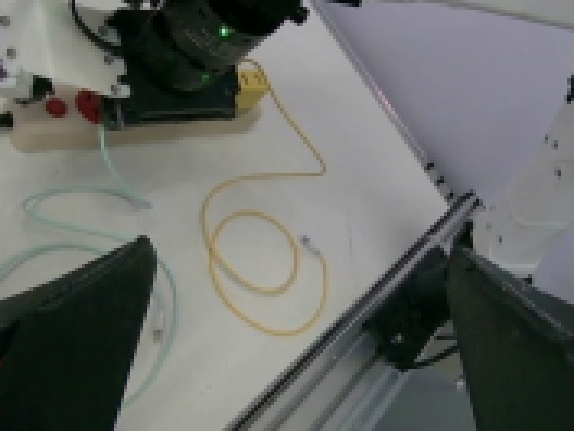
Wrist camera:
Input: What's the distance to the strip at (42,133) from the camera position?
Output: Around 40.2 centimetres
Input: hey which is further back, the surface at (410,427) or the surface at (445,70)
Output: The surface at (445,70)
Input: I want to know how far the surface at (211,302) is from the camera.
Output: Around 45.9 centimetres
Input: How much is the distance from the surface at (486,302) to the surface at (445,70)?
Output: Around 74.1 centimetres
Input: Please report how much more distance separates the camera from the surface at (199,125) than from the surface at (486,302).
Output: Around 42.0 centimetres
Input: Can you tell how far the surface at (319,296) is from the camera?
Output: Around 53.6 centimetres
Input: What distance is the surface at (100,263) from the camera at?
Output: Around 12.6 centimetres
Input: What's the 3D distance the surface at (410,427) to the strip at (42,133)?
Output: Around 44.4 centimetres
